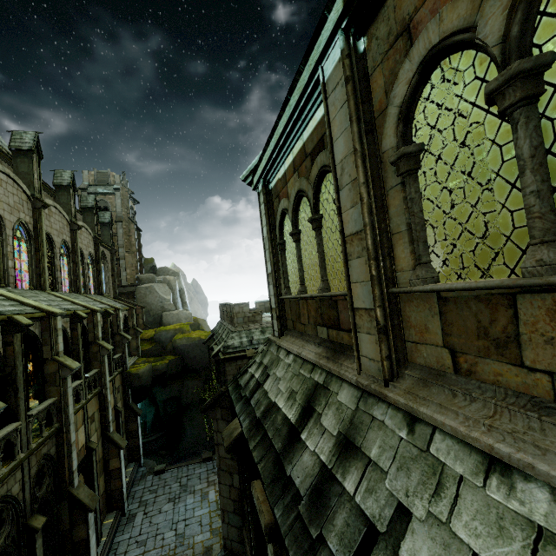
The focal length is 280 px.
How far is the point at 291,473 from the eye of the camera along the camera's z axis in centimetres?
330

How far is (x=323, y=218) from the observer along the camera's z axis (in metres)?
4.41

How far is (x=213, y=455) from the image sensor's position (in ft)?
82.4

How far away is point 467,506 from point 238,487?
24.5 feet

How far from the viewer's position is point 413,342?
2.67 metres

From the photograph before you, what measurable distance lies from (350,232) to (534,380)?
6.79 feet

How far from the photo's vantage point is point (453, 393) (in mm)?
2219

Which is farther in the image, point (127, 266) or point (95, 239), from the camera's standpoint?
point (127, 266)

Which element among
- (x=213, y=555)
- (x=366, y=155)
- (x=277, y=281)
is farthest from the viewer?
(x=213, y=555)

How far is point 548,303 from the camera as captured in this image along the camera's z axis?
162cm

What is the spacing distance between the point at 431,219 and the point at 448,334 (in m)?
1.05

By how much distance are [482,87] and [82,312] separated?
22.4 metres

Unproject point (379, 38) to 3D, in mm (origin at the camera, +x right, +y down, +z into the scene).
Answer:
(1000, -2364, 2746)

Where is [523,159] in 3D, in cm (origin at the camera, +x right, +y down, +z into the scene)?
(149, -72, 169)

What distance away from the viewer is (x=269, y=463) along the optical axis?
12.4 ft

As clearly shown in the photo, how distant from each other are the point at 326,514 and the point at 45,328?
16.2 m

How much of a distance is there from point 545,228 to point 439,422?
1533mm

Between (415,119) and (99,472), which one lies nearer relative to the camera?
(415,119)

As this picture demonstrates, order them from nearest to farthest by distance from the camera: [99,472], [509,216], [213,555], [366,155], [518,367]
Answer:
[518,367] → [366,155] → [509,216] → [213,555] → [99,472]

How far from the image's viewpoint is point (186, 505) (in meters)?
19.4

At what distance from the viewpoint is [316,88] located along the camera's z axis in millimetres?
3840

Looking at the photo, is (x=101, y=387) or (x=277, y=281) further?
(x=101, y=387)

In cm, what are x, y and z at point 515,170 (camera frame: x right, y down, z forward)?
(695, -314, 813)
